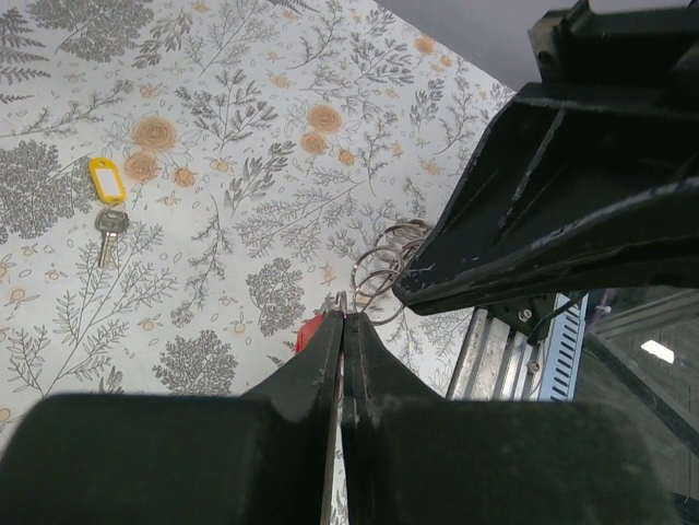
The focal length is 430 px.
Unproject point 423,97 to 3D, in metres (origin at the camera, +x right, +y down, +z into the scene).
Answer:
(0.093, -0.222, 0.553)

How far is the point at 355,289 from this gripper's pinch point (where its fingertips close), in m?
0.264

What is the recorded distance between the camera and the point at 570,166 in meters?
0.135

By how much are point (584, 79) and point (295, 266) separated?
0.302m

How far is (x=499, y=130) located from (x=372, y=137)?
366 mm

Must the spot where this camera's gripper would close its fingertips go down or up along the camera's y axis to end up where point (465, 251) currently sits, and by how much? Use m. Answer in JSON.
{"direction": "up", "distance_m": 0.024}

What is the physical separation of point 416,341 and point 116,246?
28.3 cm

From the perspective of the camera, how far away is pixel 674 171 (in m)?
0.112

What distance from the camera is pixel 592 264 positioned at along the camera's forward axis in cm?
12.3

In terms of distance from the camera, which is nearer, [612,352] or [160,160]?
[160,160]

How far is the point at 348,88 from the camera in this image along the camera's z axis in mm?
518

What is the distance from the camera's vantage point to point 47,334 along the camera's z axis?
317mm

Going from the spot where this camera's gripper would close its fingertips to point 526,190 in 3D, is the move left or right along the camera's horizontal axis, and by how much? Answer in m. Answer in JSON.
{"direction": "right", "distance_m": 0.059}

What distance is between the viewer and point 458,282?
0.137m

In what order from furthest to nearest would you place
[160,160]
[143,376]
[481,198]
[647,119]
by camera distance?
[160,160]
[143,376]
[481,198]
[647,119]

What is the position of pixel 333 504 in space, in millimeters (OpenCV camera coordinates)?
(-4, 49, 88)

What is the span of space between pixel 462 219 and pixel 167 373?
0.278 meters

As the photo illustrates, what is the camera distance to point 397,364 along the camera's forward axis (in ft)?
0.314

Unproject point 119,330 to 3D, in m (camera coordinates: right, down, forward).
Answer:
(-0.184, 0.049, 0.333)

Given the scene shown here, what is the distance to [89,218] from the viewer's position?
36.0cm

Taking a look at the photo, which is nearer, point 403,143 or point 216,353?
point 216,353

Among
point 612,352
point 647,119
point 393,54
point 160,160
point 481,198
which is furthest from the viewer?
point 612,352

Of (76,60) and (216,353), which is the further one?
(76,60)

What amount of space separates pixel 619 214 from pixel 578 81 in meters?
0.056

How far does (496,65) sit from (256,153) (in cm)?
43.0

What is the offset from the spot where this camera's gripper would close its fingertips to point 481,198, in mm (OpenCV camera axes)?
(50, -43, 1)

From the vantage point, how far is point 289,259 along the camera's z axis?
0.403m
